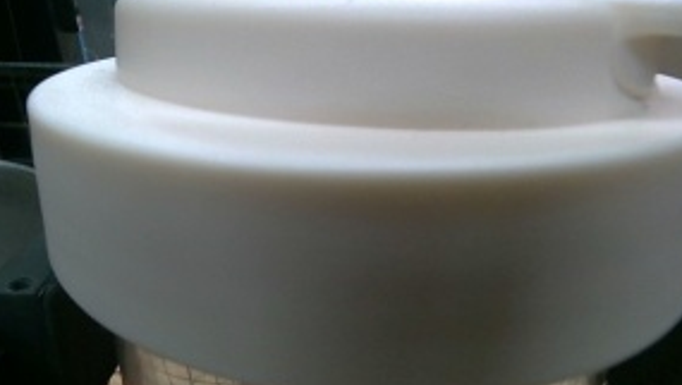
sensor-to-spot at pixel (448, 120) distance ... 5 centimeters
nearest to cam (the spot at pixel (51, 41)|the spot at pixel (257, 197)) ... The spot at pixel (257, 197)
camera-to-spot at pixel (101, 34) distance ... 136 centimeters
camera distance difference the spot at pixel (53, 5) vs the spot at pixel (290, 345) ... 106 centimeters
